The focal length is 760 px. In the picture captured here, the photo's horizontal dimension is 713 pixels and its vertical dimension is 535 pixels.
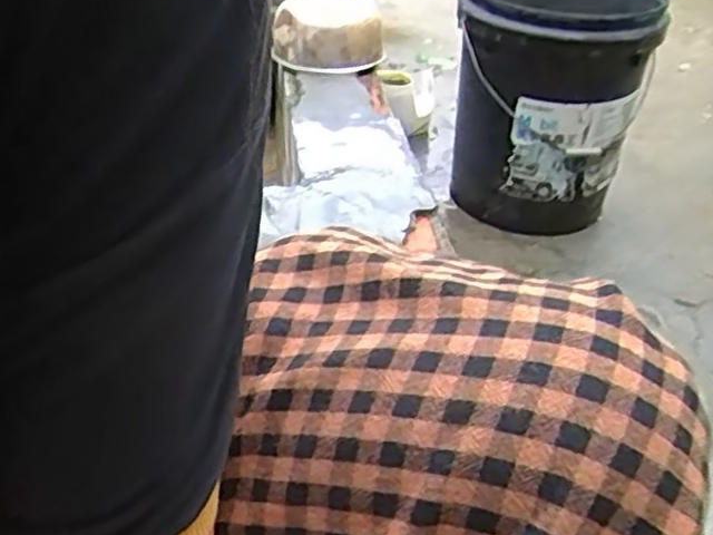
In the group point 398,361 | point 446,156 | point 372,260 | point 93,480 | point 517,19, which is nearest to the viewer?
point 93,480

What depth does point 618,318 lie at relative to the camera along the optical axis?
9.76 inches

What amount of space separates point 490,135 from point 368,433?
107.9 centimetres

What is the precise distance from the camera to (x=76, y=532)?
22.3 cm

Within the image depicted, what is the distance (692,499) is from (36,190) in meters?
0.204

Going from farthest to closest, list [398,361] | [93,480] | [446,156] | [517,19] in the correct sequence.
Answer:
1. [446,156]
2. [517,19]
3. [398,361]
4. [93,480]

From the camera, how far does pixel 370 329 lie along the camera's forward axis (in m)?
0.276

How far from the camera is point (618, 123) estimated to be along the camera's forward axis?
119.8 cm

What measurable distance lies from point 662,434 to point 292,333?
0.135 m

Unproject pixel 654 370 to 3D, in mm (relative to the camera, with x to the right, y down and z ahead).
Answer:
(93, 32, 239)

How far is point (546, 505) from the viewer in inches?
8.72

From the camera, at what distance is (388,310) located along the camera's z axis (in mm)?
279

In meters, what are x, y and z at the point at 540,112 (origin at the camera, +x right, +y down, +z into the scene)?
(0.283, -0.239, 1.161)

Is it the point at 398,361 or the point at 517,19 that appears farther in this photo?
the point at 517,19

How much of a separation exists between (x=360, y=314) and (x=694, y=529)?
5.10 inches

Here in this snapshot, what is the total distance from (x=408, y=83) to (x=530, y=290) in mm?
1364

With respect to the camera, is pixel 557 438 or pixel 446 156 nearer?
pixel 557 438

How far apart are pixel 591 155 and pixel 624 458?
1.050m

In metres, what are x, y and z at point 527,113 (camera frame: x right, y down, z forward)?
(0.267, -0.241, 1.180)

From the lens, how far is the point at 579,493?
0.220m

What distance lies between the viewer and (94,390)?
0.209m

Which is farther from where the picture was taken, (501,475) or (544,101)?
(544,101)

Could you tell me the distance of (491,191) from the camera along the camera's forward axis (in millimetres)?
1296
